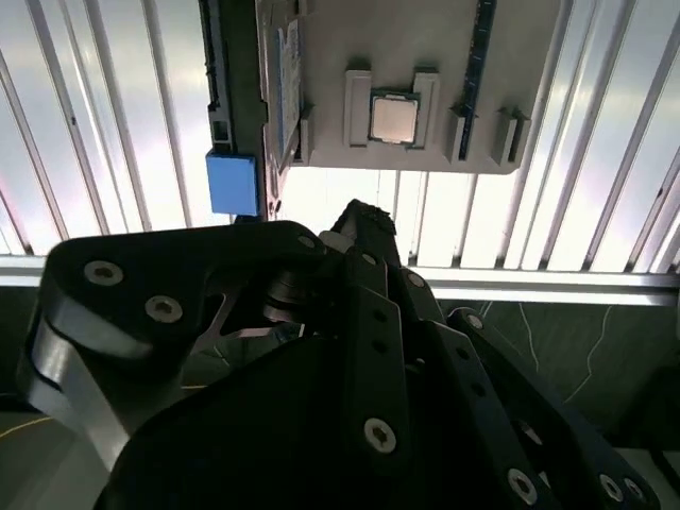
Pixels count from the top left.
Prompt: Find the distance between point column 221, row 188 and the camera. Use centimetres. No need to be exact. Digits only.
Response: 18

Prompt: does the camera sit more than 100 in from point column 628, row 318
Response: no

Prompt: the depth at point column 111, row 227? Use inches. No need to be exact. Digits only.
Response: 15

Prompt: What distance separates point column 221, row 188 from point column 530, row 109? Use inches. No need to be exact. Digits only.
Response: 9

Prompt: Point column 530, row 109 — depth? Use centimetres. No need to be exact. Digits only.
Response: 30

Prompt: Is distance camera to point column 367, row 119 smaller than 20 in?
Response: yes

